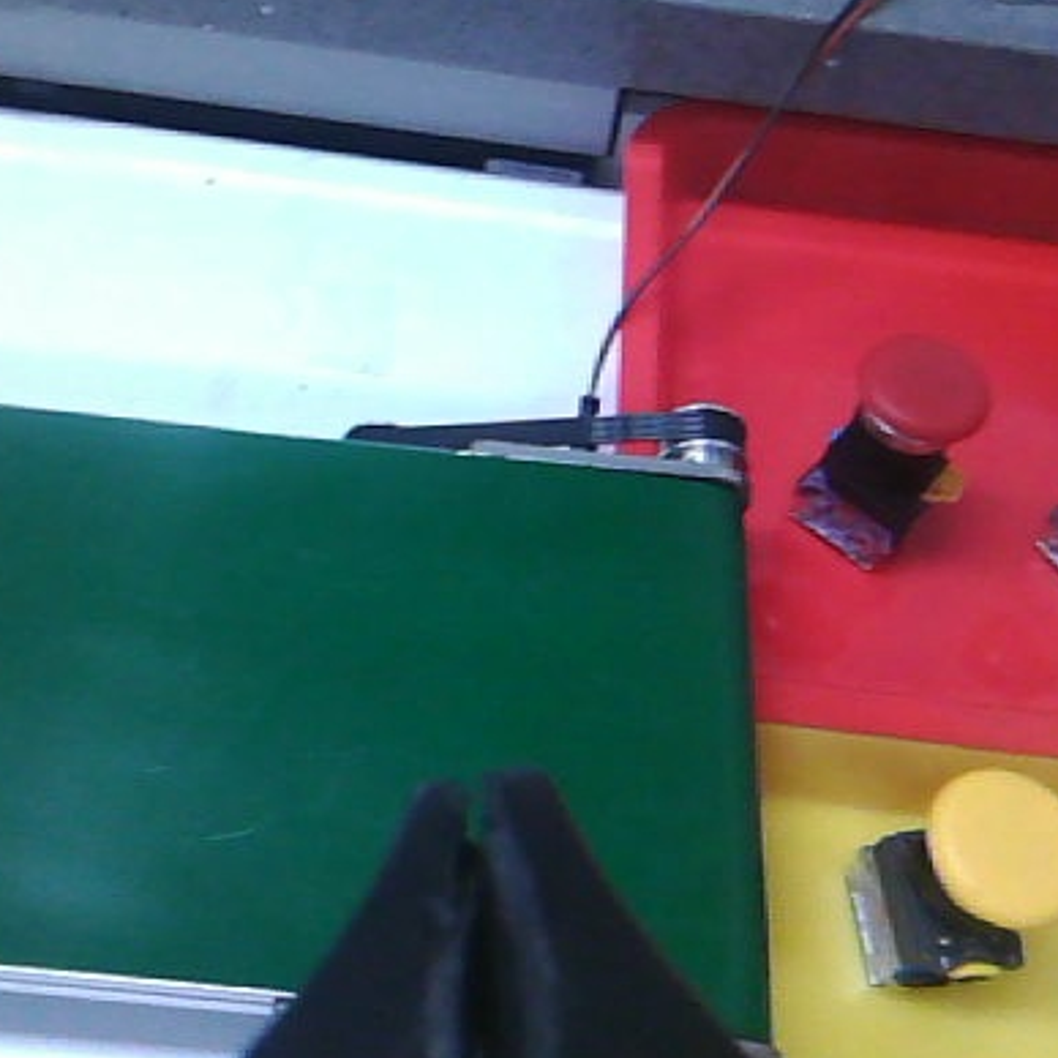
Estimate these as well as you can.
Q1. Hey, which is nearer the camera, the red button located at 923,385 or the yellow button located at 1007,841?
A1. yellow button

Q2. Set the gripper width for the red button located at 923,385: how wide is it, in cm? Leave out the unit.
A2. 4

